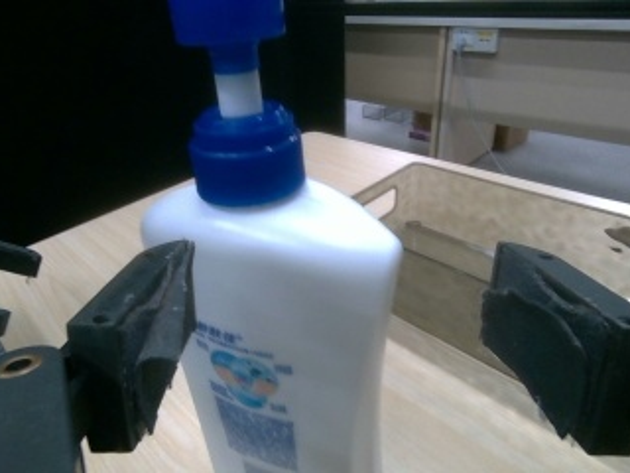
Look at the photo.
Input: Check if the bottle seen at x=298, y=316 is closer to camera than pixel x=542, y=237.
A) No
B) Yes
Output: B)
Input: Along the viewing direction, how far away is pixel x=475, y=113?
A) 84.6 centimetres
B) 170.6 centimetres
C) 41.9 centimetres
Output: B)
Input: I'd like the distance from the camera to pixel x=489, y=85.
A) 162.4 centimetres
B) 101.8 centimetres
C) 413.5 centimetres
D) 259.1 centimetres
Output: A)
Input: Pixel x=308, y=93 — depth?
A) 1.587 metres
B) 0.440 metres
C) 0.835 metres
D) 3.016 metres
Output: A)
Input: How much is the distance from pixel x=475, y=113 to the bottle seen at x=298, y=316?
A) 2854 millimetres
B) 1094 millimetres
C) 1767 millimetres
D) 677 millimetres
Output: C)
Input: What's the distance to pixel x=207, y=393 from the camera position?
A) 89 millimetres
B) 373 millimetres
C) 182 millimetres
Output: C)
